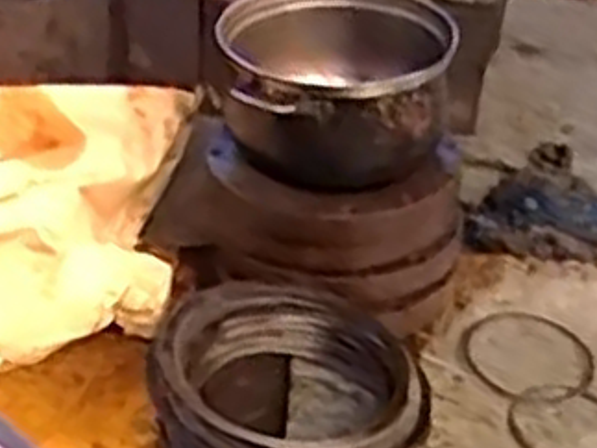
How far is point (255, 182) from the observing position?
1045 mm

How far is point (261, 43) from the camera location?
1204 mm

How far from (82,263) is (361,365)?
0.24 m

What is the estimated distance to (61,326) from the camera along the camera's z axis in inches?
39.91

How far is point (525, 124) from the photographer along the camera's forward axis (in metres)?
1.47

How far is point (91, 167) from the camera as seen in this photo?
1063 mm

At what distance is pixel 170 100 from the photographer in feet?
3.75

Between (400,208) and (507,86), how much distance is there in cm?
55.8

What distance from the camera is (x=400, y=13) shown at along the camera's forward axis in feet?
3.52

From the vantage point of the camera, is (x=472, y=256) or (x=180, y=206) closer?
(x=472, y=256)

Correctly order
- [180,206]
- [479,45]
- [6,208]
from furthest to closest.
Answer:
1. [479,45]
2. [180,206]
3. [6,208]

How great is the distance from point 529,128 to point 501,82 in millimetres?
93

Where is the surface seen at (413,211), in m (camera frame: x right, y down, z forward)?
(0.096, -0.010, 1.014)

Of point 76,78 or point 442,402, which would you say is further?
point 76,78

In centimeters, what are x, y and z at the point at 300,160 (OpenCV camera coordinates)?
(0.2, -5.4, 102.3)

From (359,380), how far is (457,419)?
0.09 metres

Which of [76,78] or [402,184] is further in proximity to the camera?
[76,78]

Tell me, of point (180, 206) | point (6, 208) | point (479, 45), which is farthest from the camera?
point (479, 45)

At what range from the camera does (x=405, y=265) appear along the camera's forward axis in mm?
1053

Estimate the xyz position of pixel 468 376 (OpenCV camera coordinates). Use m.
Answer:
(0.148, 0.133, 1.052)

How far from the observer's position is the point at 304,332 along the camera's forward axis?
40.61 inches

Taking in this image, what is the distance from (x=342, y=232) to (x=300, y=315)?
0.08 m

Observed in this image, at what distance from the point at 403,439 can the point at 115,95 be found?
0.42 m
